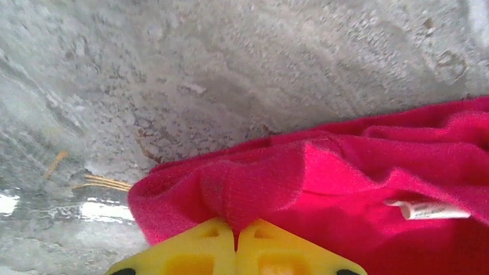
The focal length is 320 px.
Distance from the jaw tips to the white label located at (x=427, y=209) along the approach axis in cm?
3.5 centimeters.
Where's the white label located at (x=427, y=209) relative to the claw, left or right?
Right.
